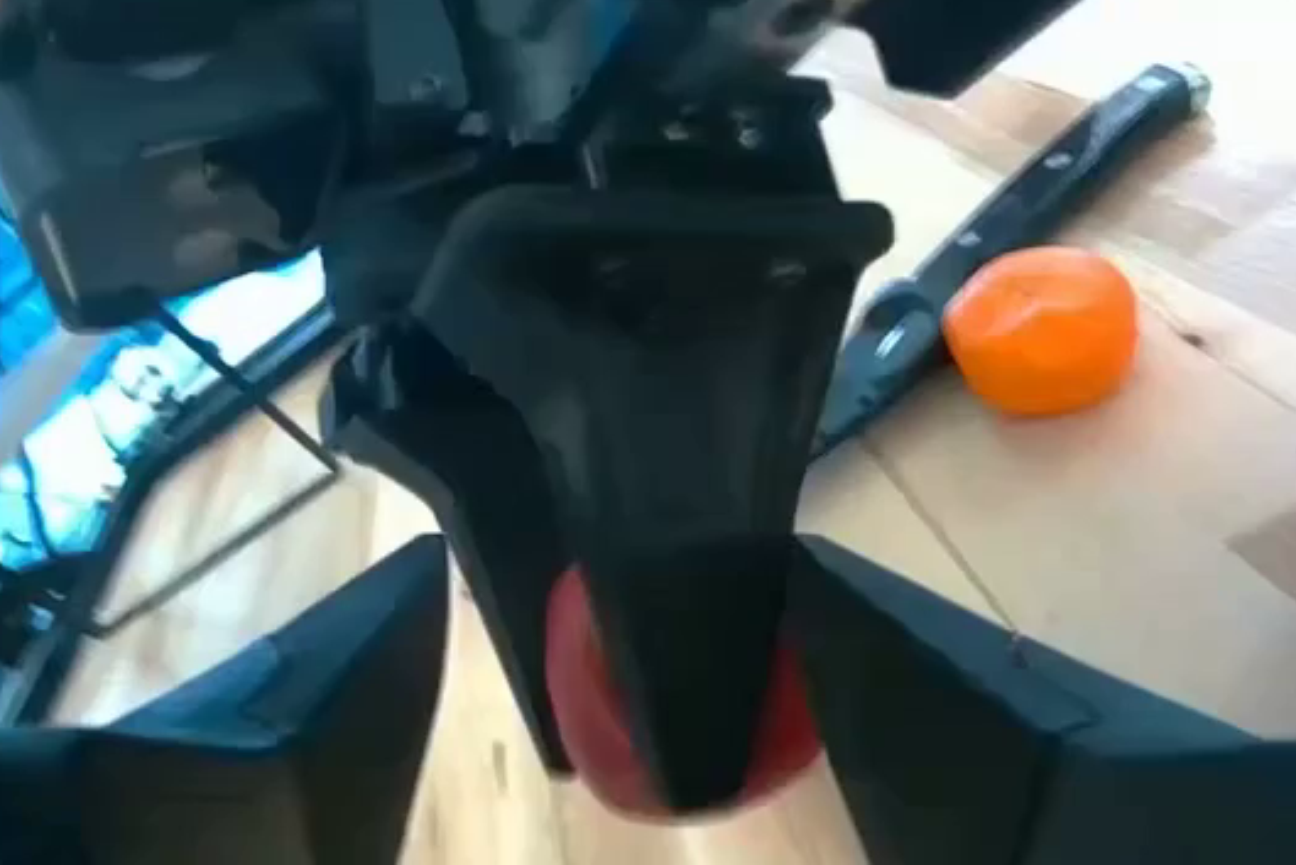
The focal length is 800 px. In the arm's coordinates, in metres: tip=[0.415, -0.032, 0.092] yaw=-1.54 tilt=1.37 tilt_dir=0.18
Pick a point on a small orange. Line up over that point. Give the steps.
Small orange: pixel (1044, 312)
Spot straight below the gripper: (629, 571)
Error right in the image ≈ 0.084 m
Error up in the image ≈ 0.093 m
Image right, in the arm's axes = (cos(yaw), sin(yaw)) = (cos(-1.54), sin(-1.54)) = (0.031, -1.000)
Image up, in the arm's axes = (-sin(yaw), cos(yaw)) = (1.000, 0.031)
Move = error right × image right + error up × image up = 0.084 × (0.031, -1.000) + 0.093 × (1.000, 0.031) = (0.096, -0.081) m
Goal = tip + move = (0.415, -0.032) + (0.096, -0.081) = (0.511, -0.113) m
Distance to move = √(0.096² + (-0.081)²) = 0.126 m
Lined up before moving (within 0.02 m)? 0.126 ≥ 0.02, so no
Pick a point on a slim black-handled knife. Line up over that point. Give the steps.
Slim black-handled knife: pixel (890, 351)
Spot straight below the gripper: (629, 571)
Error right in the image ≈ 0.052 m
Error up in the image ≈ 0.125 m
Image right, in the arm's axes = (cos(yaw), sin(yaw)) = (cos(-1.54), sin(-1.54)) = (0.031, -1.000)
Image up, in the arm's axes = (-sin(yaw), cos(yaw)) = (1.000, 0.031)
Move = error right × image right + error up × image up = 0.052 × (0.031, -1.000) + 0.125 × (1.000, 0.031) = (0.127, -0.048) m
Goal = tip + move = (0.415, -0.032) + (0.127, -0.048) = (0.542, -0.080) m
Distance to move = √(0.127² + (-0.048)²) = 0.136 m
Lined up before moving (within 0.02 m)? 0.136 ≥ 0.02, so no
